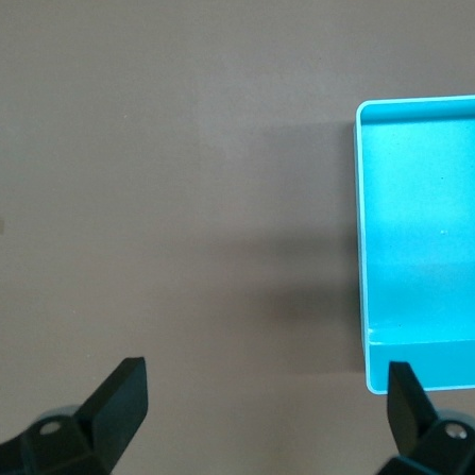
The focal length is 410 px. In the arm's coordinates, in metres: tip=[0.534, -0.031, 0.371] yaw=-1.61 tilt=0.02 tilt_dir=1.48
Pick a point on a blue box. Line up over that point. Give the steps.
Blue box: at (473, 183)
Going straight down, the gripper lands at: (292, 235)
Offset right in the image ~ 0.230 m
Offset up in the image ~ 0.063 m
Image right, in the arm's axes = (cos(yaw), sin(yaw)) = (cos(-1.61), sin(-1.61)) = (-0.039, -0.999)
Image up, in the arm's axes = (-sin(yaw), cos(yaw)) = (0.999, -0.039)
Move = offset right * image right + offset up * image up = 0.230 * (-0.039, -0.999) + 0.063 * (0.999, -0.039) = (0.054, -0.232) m
Goal = tip + move = (0.534, -0.031) + (0.054, -0.232) = (0.588, -0.263) m
Distance to move = sqrt(0.054**2 + (-0.232)**2) = 0.238 m
Lined up before moving (within 0.02 m)? 0.238 >= 0.02, so no
